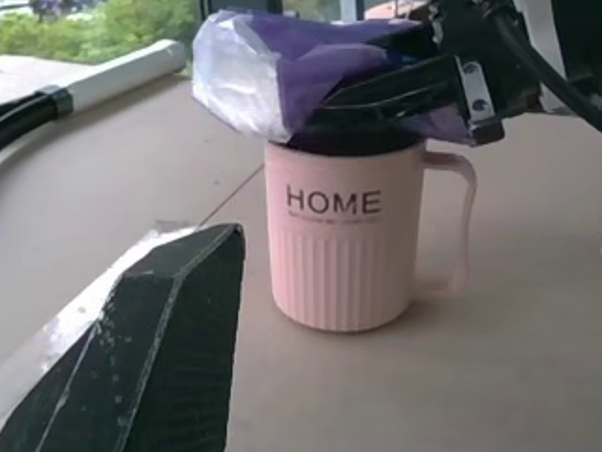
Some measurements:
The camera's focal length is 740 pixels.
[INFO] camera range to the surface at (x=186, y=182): 20 in
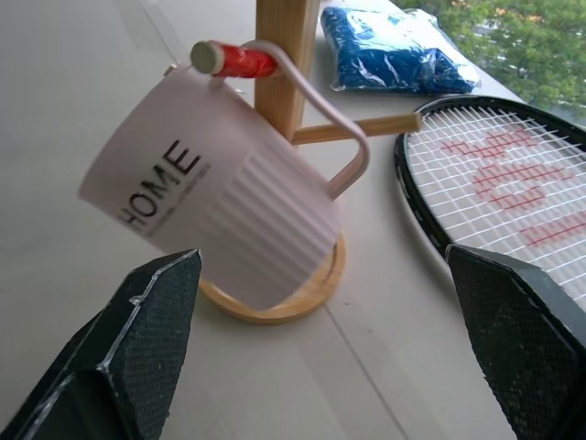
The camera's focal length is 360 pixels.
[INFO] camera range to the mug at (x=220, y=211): 6 in
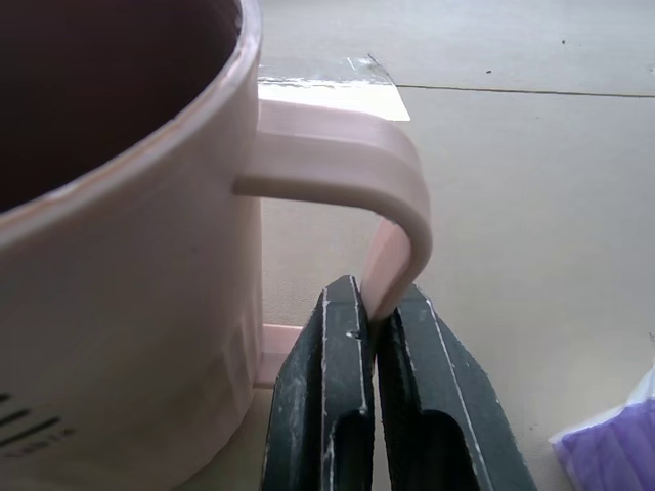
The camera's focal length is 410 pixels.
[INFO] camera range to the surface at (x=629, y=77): 10 in
